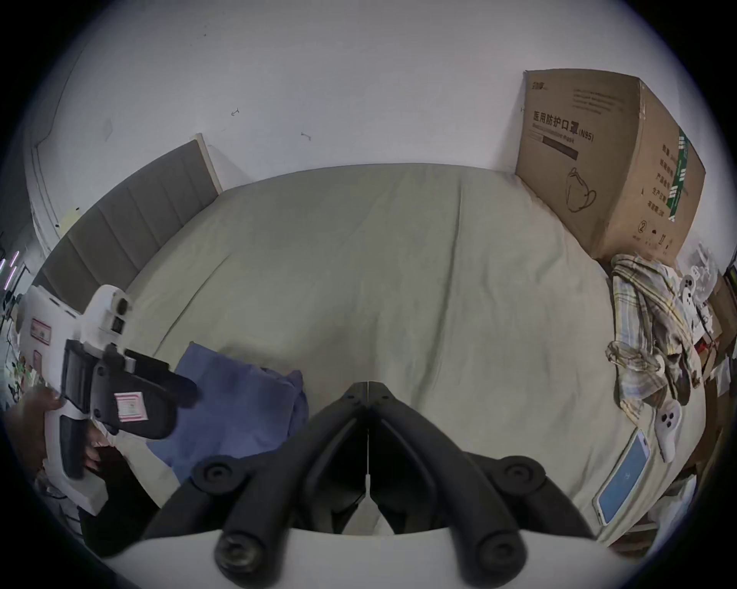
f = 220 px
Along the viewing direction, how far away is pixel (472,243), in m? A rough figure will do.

0.39 m.

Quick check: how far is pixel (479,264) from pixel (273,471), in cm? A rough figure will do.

39 cm.

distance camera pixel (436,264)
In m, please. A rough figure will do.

0.36 m.

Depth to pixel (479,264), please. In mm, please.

349 mm.

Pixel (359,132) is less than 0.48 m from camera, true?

No.

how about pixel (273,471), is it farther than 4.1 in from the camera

No.

